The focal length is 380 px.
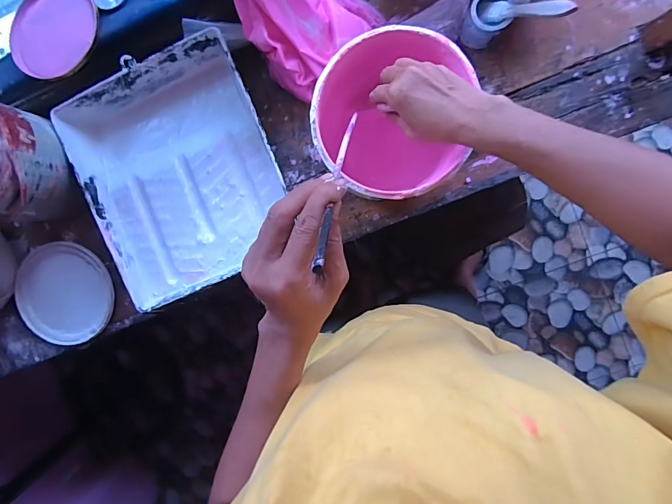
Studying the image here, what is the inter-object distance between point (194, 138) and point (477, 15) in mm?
442

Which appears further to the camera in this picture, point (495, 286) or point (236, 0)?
point (495, 286)

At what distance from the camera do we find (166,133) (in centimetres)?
60.2

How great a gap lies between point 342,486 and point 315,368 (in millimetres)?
140

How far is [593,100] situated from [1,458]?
1478mm

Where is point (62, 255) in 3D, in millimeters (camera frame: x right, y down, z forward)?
(-475, 6, 617)

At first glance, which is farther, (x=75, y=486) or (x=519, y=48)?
(x=75, y=486)

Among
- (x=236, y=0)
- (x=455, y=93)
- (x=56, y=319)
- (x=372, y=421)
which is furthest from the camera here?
(x=56, y=319)

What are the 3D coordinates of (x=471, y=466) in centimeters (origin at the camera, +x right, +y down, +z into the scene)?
(7.3, 11.7, 21.6)

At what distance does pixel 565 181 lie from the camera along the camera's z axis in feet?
1.08

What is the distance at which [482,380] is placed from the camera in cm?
25.7

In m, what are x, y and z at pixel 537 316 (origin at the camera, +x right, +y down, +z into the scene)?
(0.671, 0.219, 1.355)

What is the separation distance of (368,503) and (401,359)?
0.12 meters

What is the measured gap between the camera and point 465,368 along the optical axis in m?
0.27

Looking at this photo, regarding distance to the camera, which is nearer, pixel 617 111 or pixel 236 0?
pixel 236 0

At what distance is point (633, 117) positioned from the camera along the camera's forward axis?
58.9 cm

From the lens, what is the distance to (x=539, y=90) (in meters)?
0.59

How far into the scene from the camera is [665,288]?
25.7 cm

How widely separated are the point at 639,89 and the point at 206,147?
64.0cm

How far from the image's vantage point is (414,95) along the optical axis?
37.5cm

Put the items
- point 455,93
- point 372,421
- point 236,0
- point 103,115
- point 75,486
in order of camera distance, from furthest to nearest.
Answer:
1. point 75,486
2. point 103,115
3. point 236,0
4. point 455,93
5. point 372,421

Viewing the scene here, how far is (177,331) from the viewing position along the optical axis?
1424mm

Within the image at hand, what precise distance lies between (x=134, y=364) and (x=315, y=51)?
1.33m
